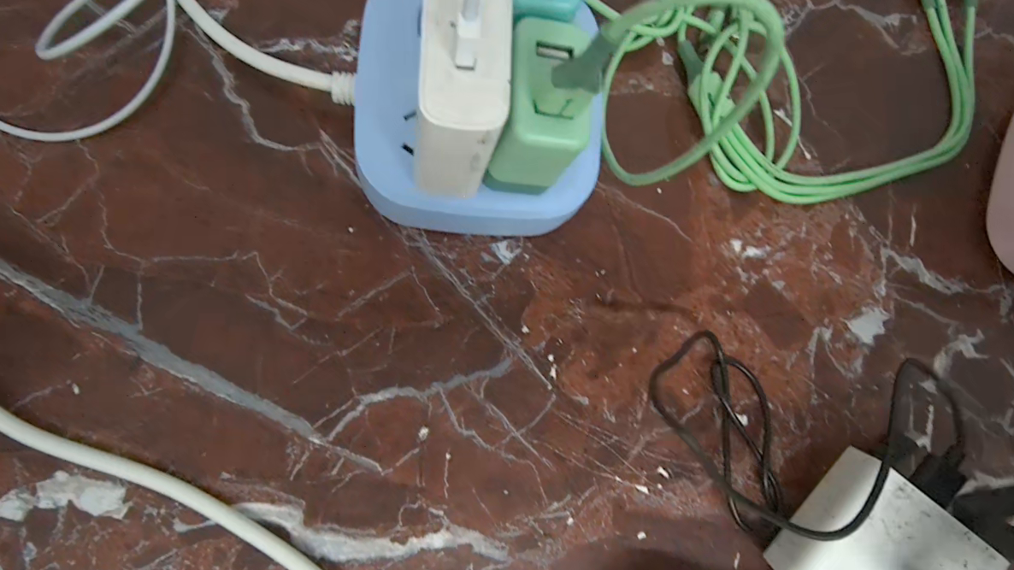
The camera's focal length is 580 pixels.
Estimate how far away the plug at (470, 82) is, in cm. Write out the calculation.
Real size ≈ 2.6 cm
Edges: (418, 80), (510, 85)
Size in the image = sqrt((510 - 418)^2 + (85 - 80)^2) = 92 px
Distance = focal length * real size / size in the image = 580 * 2.6 / 92 = 16.4 cm
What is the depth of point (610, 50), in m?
0.143
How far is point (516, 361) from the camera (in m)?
0.243
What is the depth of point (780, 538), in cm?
23.1
